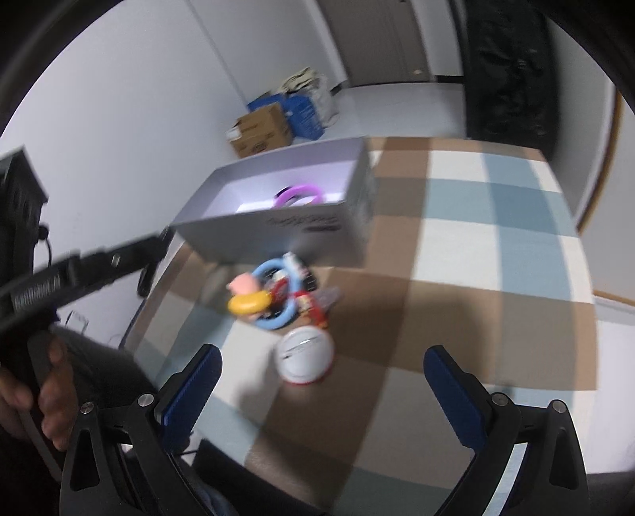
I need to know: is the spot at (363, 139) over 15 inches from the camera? no
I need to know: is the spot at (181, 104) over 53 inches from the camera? no
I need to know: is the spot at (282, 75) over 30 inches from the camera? yes
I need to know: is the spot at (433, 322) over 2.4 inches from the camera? yes
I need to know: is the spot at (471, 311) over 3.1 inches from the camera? yes
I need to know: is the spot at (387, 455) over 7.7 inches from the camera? no
